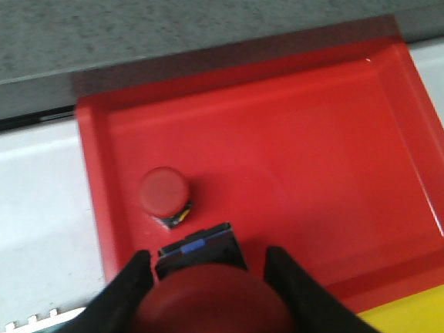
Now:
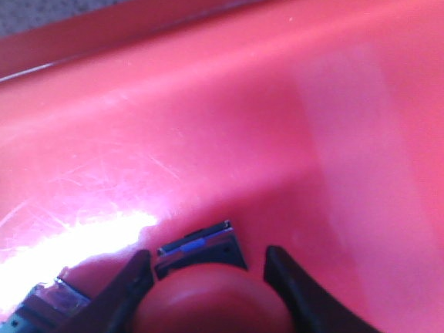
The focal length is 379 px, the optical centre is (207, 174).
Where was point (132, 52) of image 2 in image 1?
[209, 96]
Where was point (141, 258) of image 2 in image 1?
on the gripper
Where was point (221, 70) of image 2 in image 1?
[247, 107]
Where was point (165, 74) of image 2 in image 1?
[223, 106]
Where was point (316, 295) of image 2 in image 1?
on the gripper
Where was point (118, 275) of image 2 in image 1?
on the gripper
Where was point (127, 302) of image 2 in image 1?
on the gripper
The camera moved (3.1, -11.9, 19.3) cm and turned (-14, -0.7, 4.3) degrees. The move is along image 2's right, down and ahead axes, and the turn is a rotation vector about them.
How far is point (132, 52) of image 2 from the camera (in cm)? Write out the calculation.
Same point in image 1: (209, 96)
Lens distortion: small
Corrected for the turn = (209, 96) rotated by (14, 0.7, -4.3) degrees = (204, -8)
Disparity in x = 204 - 132 = 72 px
Pixels from centre = 204 - 207 = -3 px
Depth = (focal length × move right - pixels from centre × move ahead) / disparity = (379 × 3.1 - (-3) × 19.3) / 72 = (1174.9 - (-57.9)) / 72 = 1232.8 / 72 = 17.1 cm
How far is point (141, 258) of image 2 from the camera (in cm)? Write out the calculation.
Same point in image 1: it moves with the camera, so can't triangulate
Depth ≈ 10.5 cm
